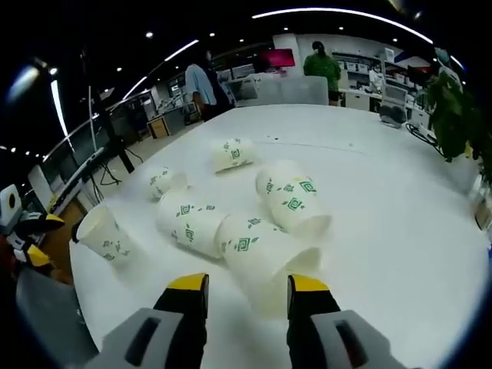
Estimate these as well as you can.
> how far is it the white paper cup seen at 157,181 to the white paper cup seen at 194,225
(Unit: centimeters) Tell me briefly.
Somewhere around 16.9 centimeters.
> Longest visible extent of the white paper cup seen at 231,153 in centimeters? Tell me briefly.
Probably 8.3 centimeters.
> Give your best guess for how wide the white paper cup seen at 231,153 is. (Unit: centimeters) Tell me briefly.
Just about 5.7 centimeters.
